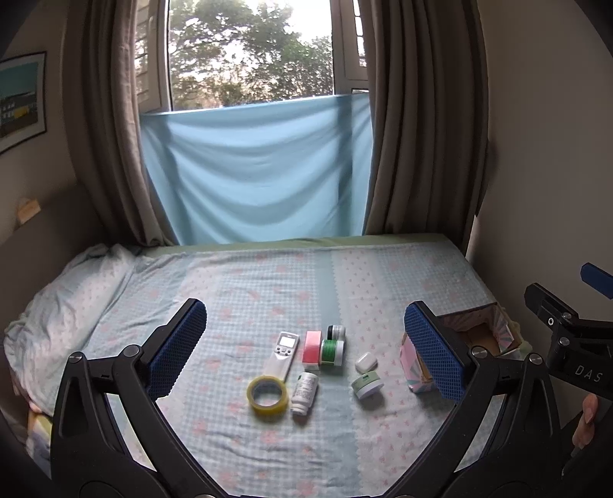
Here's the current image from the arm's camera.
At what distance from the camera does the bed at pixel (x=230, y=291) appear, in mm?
Looks like 860mm.
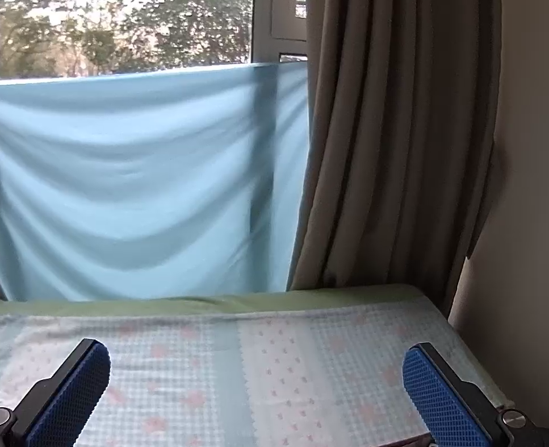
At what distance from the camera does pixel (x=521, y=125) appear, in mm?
Looks like 756mm.
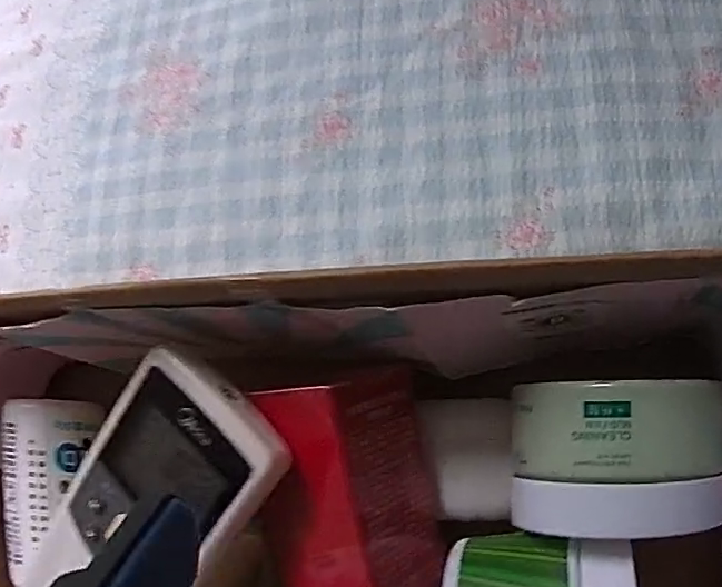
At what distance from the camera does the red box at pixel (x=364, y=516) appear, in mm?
Looks like 196mm.
